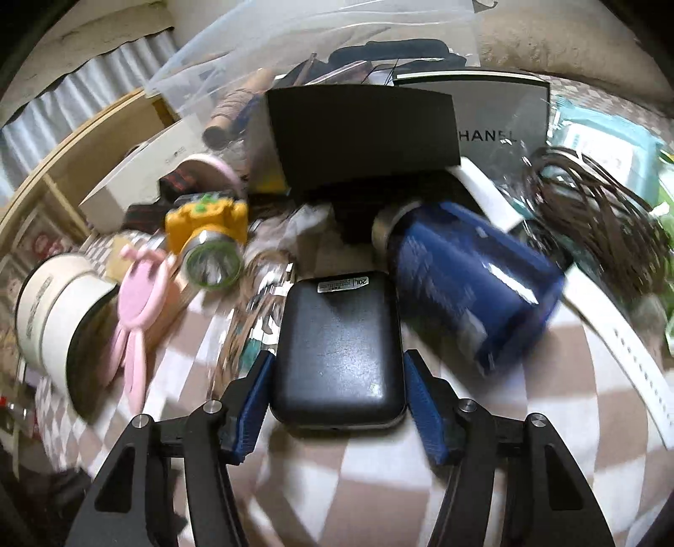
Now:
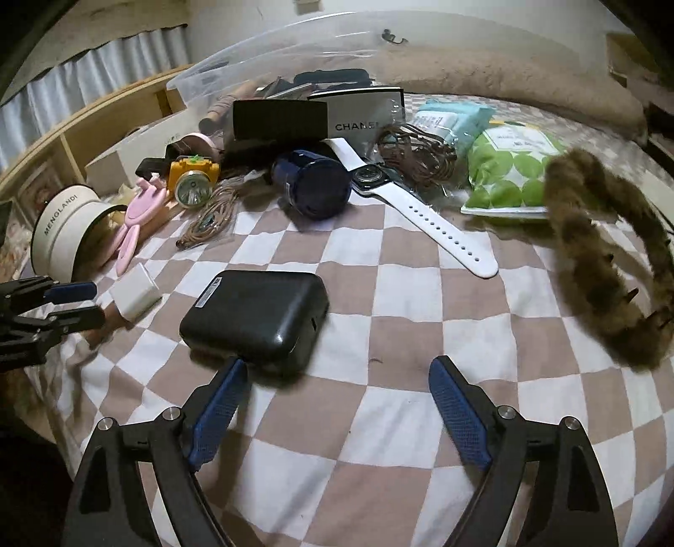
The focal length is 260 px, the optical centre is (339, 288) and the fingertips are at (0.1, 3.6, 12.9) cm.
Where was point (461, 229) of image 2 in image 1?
[665, 377]
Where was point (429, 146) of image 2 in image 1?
[635, 218]
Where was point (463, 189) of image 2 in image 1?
[655, 294]
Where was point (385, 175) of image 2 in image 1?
[563, 249]
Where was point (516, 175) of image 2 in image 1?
out of view
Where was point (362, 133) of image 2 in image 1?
[489, 149]
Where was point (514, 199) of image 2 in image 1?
out of view
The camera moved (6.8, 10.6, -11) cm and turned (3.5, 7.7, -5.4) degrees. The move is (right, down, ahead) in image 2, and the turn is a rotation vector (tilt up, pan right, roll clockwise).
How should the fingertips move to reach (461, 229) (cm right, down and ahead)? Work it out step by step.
Match in image 1: (665, 377)
Lens distortion: too large to triangulate
Estimated depth ≈ 17.4 cm
Right of the camera ≈ 9.0 cm
Down from the camera ≈ -4.4 cm
From the fingertips = (right, down, depth) - fingertips = (9.0, -4.4, 17.4) - (0.1, 3.6, 12.9) = (8.9, -8.0, 4.5) cm
Between the fingers? no
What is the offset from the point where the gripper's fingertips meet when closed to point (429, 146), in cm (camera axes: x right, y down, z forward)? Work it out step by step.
Match in image 1: (635, 218)
Lens distortion: too large to triangulate
Estimated depth ≈ 19.1 cm
Right of the camera ≈ 7.7 cm
Down from the camera ≈ -12.3 cm
From the fingertips = (right, down, depth) - fingertips = (7.7, -12.3, 19.1) - (0.1, 3.6, 12.9) = (7.6, -15.9, 6.2) cm
Between the fingers? no
